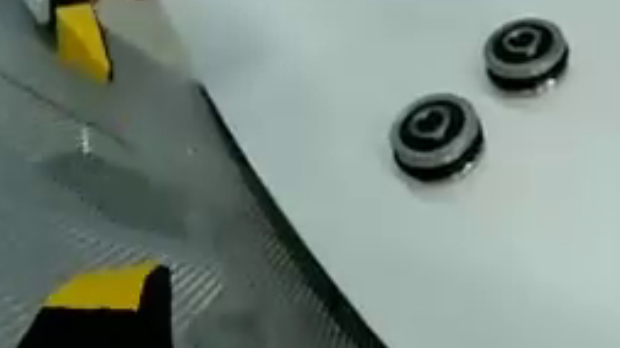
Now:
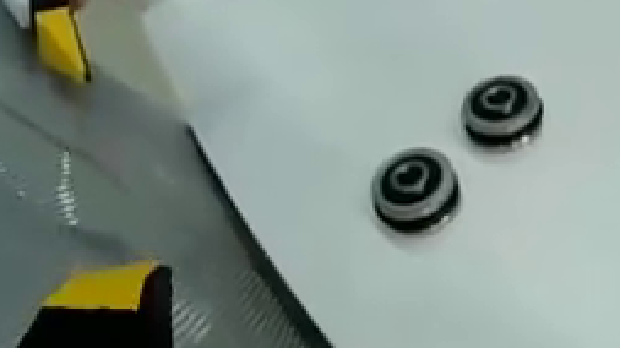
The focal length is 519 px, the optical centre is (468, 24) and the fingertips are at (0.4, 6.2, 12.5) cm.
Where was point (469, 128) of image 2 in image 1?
[491, 72]
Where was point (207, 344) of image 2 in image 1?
[218, 306]
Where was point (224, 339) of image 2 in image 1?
[236, 300]
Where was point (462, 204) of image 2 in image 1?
[485, 151]
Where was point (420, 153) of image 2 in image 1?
[440, 98]
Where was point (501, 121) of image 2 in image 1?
[524, 64]
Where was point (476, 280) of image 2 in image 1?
[501, 232]
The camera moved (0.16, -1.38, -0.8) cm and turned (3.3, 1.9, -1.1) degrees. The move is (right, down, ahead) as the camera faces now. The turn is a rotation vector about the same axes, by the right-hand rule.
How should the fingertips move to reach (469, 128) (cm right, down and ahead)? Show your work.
Match in image 1: (491, 72)
Lens distortion: small
With the camera's turn undone = (491, 72) rotated by (-3.3, -1.9, 1.1) degrees = (473, 103)
Parallax in y = 103 - 128 = -25 px
Pixels from centre = 103 - 24 = 79 px
Depth = (focal length * move down - pixels from centre * move ahead) / parallax = (519 * (-1.38) - 79 * (-0.8)) / (-25) = (-716.22 - (-63.2)) / (-25) = -653.02 / (-25) = 26.1 cm
Right of the camera = (x - centre x) * depth / focal length = (469 - 468) * 26.1 / 519 = 0.1 cm
Down from the camera = (y - centre y) * depth / focal length = (128 - 24) * 26.1 / 519 = 5.2 cm
From the fingertips = (right, down, depth) - fingertips = (0.1, 5.2, 26.1) - (0.4, 6.2, 12.5) = (-0.3, -1.0, 13.6) cm
Between the fingers? no
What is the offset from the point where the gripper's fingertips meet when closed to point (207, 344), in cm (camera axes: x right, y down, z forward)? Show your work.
Match in image 1: (218, 306)
Lens distortion: too large to triangulate
Estimated depth ≈ 18.3 cm
Right of the camera ≈ -12.0 cm
Down from the camera ≈ 14.7 cm
From the fingertips = (right, down, depth) - fingertips = (-12.0, 14.7, 18.3) - (0.4, 6.2, 12.5) = (-12.4, 8.5, 5.8) cm
Between the fingers? no
